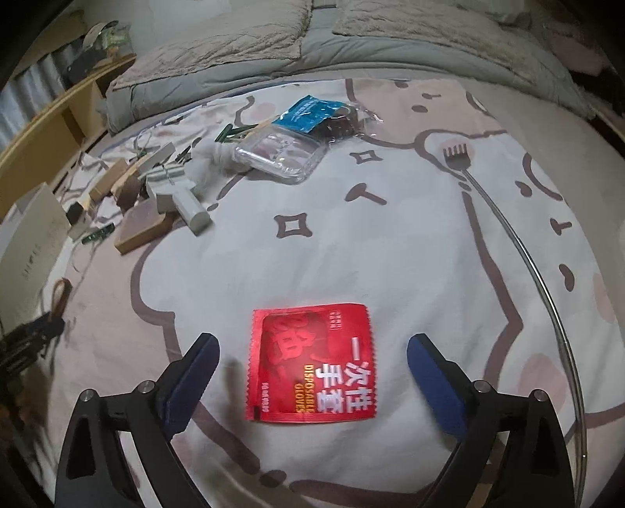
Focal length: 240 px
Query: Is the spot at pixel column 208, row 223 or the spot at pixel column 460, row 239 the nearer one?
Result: That would be the spot at pixel column 460, row 239.
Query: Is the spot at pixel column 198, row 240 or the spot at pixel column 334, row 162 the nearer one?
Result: That would be the spot at pixel column 198, row 240.
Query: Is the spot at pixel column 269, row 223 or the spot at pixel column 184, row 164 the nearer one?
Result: That would be the spot at pixel column 269, row 223.
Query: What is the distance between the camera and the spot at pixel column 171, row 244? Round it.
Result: About 19 centimeters.
